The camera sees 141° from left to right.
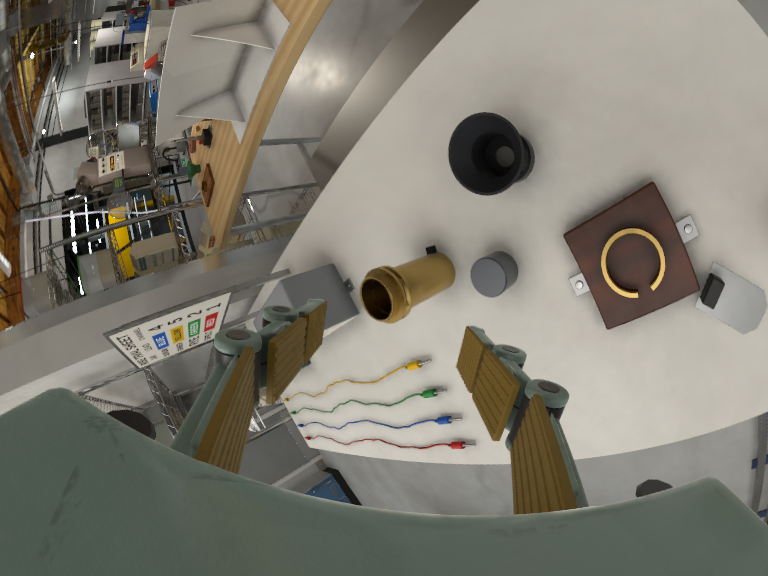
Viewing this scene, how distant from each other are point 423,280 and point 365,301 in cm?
7.7

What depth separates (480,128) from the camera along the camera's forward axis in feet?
0.94

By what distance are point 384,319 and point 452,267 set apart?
0.13 meters

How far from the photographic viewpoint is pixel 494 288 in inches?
13.89

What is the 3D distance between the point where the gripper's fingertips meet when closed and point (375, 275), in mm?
174

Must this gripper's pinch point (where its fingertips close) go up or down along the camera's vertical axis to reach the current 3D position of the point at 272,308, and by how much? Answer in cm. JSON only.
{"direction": "up", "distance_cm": 2.5}

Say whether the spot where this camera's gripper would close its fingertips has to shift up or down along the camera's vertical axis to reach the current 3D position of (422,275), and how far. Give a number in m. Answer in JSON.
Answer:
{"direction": "up", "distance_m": 0.052}

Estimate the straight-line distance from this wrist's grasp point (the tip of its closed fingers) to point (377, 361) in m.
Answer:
0.45

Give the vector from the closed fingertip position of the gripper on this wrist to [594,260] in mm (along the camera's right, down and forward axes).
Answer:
(216, -66, 80)

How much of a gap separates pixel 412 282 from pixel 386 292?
54 millimetres

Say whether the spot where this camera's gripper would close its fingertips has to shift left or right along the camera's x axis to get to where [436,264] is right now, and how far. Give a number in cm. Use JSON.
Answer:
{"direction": "right", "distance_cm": 6.4}

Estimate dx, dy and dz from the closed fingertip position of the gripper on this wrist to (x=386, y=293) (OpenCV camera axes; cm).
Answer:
(-0.2, -2.9, 21.7)

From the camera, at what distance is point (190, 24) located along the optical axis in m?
0.41

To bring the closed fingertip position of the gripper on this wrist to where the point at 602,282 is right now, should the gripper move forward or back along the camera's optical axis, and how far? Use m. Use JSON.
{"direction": "forward", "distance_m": 0.079}

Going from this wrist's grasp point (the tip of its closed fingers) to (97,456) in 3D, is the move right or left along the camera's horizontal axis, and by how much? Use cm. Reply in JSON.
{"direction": "left", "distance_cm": 3.7}

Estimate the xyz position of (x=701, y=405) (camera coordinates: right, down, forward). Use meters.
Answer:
(0.379, 0.140, 0.214)

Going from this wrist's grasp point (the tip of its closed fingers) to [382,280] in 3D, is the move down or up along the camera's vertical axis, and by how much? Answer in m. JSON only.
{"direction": "up", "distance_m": 0.045}

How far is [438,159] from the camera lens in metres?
0.40

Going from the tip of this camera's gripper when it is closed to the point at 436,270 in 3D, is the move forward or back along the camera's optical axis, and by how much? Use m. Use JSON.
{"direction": "forward", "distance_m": 0.209}

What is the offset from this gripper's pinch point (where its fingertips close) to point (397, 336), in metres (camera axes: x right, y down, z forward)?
(0.019, 0.052, 0.369)
